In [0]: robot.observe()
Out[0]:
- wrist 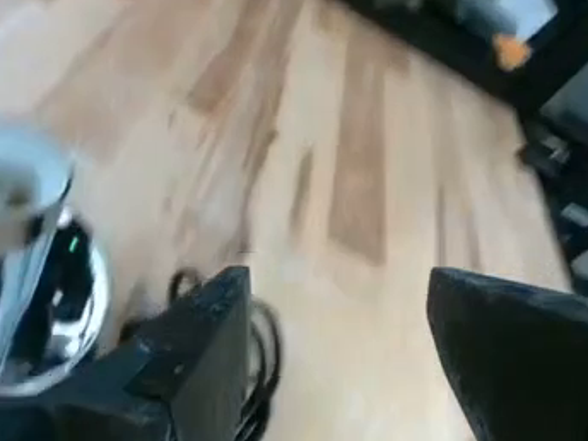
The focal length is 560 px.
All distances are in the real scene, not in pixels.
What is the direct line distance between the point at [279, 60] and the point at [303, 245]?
about 20.1 cm

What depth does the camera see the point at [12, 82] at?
about 28.9 cm

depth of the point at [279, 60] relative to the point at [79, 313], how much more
about 24.5 cm

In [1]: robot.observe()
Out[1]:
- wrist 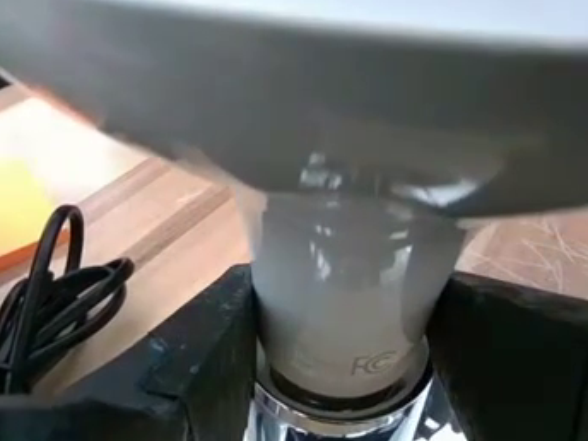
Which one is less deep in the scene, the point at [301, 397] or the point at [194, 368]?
the point at [194, 368]

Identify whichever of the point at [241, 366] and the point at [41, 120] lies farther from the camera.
the point at [41, 120]

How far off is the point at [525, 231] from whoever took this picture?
about 25.3 cm

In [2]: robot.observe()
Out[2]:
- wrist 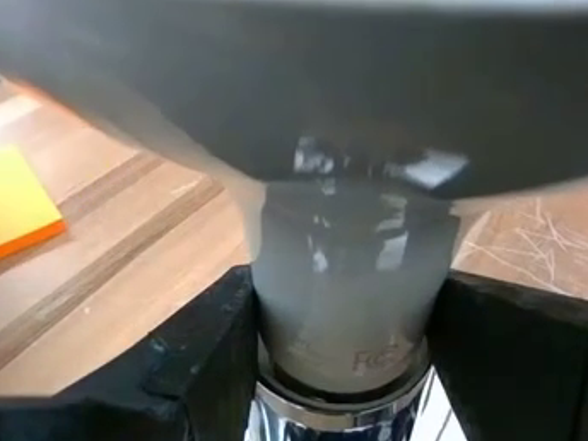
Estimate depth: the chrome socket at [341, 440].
about 10.2 cm

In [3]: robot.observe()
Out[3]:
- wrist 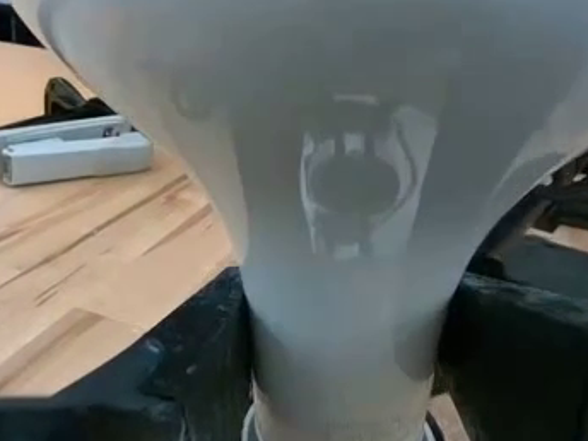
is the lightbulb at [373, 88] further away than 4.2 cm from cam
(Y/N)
Y

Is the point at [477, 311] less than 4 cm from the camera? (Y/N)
N

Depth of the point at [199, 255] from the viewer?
about 34.1 cm

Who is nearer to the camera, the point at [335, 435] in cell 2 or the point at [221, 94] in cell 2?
the point at [221, 94] in cell 2

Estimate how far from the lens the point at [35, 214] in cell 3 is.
about 36.3 cm

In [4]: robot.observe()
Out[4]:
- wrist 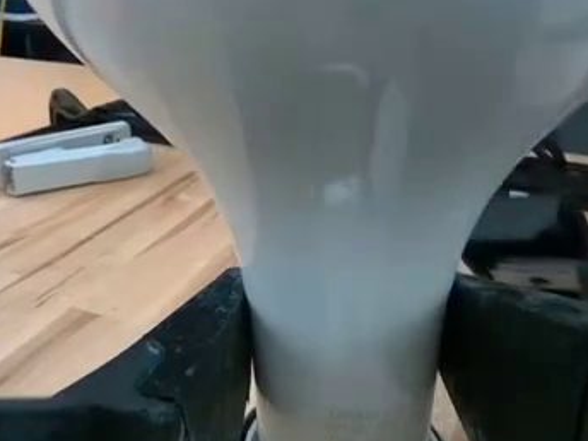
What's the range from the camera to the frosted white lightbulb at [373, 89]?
about 5.9 cm

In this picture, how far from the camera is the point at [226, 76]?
about 5.9 cm

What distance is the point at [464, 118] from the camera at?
about 6.3 cm

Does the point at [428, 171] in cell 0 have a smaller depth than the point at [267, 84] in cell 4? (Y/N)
N

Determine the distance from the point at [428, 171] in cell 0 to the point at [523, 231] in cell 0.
about 10.7 cm

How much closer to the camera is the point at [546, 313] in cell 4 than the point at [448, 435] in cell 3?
15.7 cm

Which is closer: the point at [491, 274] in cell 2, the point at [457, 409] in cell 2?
the point at [457, 409] in cell 2

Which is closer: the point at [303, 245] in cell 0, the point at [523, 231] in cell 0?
the point at [303, 245] in cell 0

